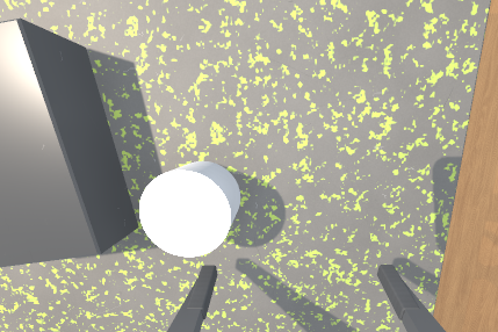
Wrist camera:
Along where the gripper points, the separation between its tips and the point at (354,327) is 5mm.
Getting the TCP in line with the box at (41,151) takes 96mm left and 57mm up.
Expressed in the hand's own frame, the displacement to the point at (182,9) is 50mm left, 107mm up and 42mm forward.
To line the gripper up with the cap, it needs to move 44mm left.
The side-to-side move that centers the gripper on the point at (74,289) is 123mm left.
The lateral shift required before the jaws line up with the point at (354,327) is 36mm right.
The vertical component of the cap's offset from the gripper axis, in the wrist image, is 36mm up.
